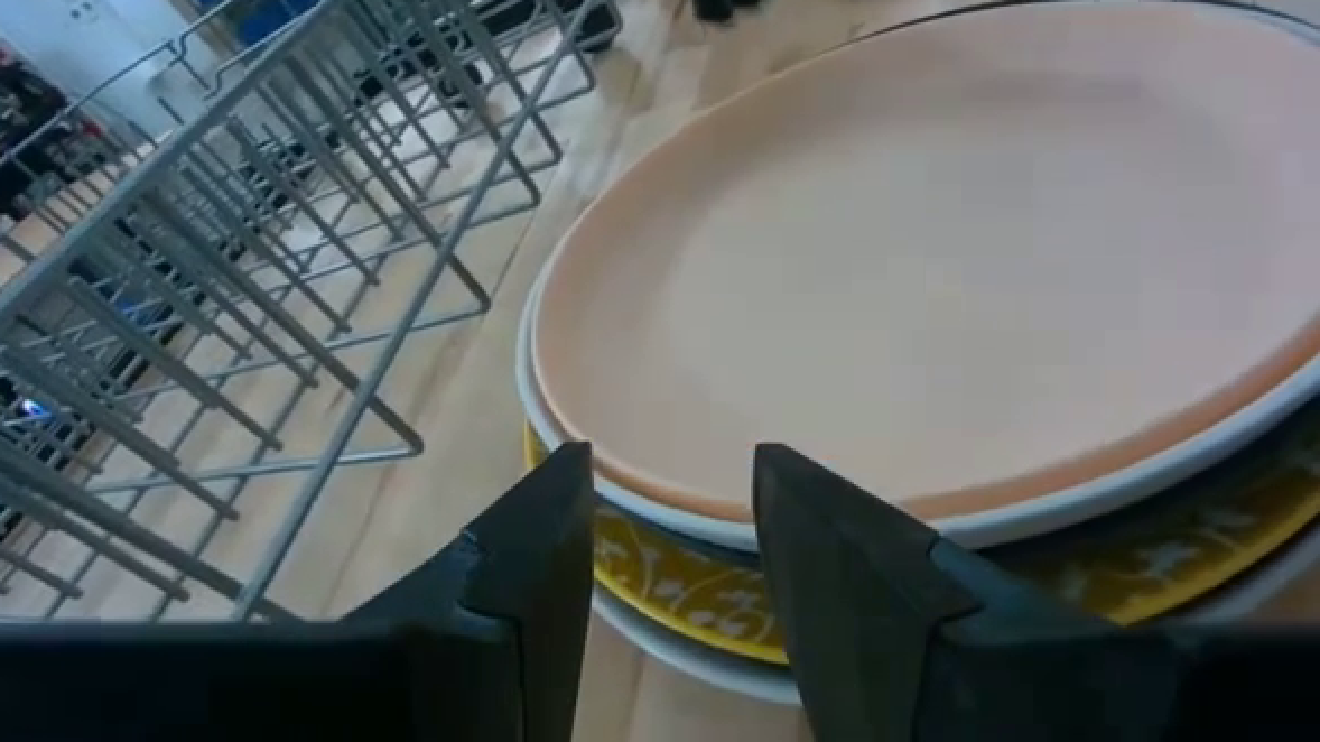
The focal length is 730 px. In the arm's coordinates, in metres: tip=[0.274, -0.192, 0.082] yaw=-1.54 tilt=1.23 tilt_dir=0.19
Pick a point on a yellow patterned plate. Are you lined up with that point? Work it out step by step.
Yellow patterned plate: at (1128, 566)
Going straight down, the gripper lands at: (824, 711)
Offset right in the image ≈ 0.062 m
Offset up in the image ≈ -0.002 m
Image right, in the arm's axes = (cos(yaw), sin(yaw)) = (cos(-1.54), sin(-1.54)) = (0.031, -1.000)
Image up, in the arm's axes = (-sin(yaw), cos(yaw)) = (1.000, 0.031)
Move = offset right × image right + offset up × image up = 0.062 × (0.031, -1.000) + (-0.002) × (1.000, 0.031) = (0.000, -0.062) m
New position = tip + move = (0.274, -0.192) + (0.000, -0.062) = (0.274, -0.254) m
Distance to move = √(0.000² + (-0.062)²) = 0.062 m
Lined up (within 0.02 m)? 0.062 ≥ 0.02, so no
